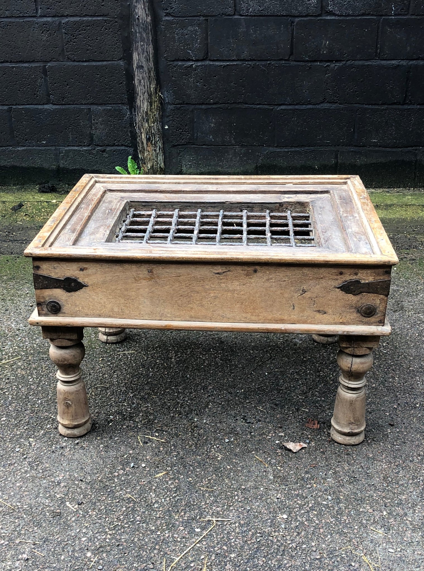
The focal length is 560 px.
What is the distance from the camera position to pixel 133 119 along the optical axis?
183 inches

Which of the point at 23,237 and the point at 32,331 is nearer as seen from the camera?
the point at 32,331

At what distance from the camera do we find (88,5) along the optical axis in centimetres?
436

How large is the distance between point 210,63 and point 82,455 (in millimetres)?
3331

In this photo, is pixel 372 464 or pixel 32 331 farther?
pixel 32 331

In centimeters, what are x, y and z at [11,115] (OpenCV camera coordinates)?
(-168, -143, 471)

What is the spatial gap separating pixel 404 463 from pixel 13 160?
407cm

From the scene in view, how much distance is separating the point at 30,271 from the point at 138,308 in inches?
74.7

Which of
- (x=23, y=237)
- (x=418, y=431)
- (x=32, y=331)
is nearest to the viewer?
(x=418, y=431)

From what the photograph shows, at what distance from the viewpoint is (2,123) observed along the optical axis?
15.5 ft

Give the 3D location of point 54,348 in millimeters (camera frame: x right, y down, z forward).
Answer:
(-609, 244, 2172)

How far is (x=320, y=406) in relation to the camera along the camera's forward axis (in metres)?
2.48

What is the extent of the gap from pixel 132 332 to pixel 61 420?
2.84ft

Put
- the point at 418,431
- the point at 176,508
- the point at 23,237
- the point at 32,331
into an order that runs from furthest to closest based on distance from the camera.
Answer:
1. the point at 23,237
2. the point at 32,331
3. the point at 418,431
4. the point at 176,508

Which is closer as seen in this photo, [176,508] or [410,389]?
[176,508]

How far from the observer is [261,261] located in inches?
76.9

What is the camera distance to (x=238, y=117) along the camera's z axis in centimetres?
459

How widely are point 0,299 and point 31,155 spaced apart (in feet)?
6.24

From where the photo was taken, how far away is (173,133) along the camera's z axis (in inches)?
184

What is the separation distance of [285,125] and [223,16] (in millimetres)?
961

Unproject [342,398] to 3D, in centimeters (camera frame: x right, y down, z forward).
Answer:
(50, 44, 218)

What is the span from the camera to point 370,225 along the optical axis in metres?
2.15

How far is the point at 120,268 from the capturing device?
202 cm
